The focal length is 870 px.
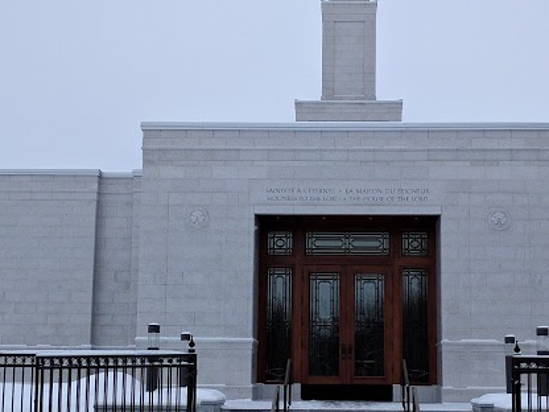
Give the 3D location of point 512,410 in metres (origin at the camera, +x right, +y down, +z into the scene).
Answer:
(3.00, 2.57, 10.69)

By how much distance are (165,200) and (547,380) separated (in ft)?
30.5

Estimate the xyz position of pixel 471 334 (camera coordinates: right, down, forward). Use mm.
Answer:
(3787, 2471, 16396)

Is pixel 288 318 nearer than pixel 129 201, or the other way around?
pixel 288 318

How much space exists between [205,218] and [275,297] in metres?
2.13

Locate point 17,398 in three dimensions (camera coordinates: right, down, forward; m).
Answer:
(-4.29, 3.24, 14.74)

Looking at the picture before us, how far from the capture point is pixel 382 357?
675 inches

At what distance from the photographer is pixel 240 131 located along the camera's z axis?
17.8m

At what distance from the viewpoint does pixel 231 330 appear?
1675 centimetres

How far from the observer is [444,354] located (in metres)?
16.3

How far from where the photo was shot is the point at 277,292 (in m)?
17.6

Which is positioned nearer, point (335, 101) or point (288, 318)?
point (288, 318)

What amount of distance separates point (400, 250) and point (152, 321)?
16.9ft

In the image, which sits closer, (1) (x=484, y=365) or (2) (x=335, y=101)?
(1) (x=484, y=365)

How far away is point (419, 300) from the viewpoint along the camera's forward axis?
17.4 metres

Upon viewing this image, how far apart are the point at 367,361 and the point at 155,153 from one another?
235 inches

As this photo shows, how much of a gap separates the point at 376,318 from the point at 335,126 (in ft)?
13.0

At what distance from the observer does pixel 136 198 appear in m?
20.8

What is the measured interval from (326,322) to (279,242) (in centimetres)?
192

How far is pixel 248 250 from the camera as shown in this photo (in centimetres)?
1713

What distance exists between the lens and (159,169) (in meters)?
17.7
